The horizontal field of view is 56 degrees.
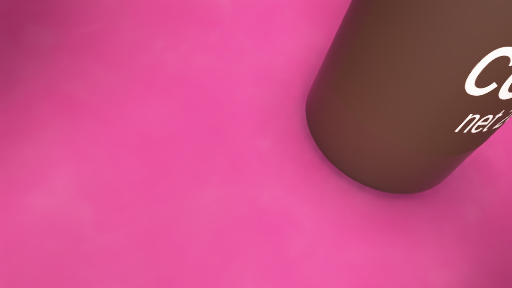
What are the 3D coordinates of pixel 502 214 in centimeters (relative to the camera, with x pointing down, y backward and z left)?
(4.5, -30.6, -15.7)

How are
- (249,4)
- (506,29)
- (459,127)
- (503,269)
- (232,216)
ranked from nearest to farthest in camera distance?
(506,29) → (459,127) → (232,216) → (503,269) → (249,4)

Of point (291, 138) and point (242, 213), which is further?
point (291, 138)

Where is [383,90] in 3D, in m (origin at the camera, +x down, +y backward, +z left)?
(-0.026, -0.236, -0.063)

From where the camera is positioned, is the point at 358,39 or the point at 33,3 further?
the point at 33,3

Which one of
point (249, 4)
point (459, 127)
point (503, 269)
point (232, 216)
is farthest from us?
point (249, 4)

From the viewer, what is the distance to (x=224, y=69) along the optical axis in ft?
1.064

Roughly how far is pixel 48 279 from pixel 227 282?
83 mm

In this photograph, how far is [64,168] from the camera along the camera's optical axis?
0.255 m

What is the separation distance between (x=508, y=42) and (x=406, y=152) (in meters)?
0.081

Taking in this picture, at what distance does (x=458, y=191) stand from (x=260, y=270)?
146mm

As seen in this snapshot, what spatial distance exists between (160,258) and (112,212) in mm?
35

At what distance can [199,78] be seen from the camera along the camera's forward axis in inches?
12.38

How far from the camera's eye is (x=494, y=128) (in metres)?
0.247

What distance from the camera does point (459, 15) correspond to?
192mm

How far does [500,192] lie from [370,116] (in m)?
0.130

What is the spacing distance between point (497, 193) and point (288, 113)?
0.147 m

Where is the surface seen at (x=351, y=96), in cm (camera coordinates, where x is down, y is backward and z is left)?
(-2.5, -25.4, -5.1)

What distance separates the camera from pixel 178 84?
30.7cm

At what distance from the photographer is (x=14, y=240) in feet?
0.745

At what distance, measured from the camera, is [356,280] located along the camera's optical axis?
0.839 ft

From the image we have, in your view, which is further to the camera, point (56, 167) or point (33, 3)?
point (33, 3)

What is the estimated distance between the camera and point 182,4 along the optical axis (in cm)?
35.3
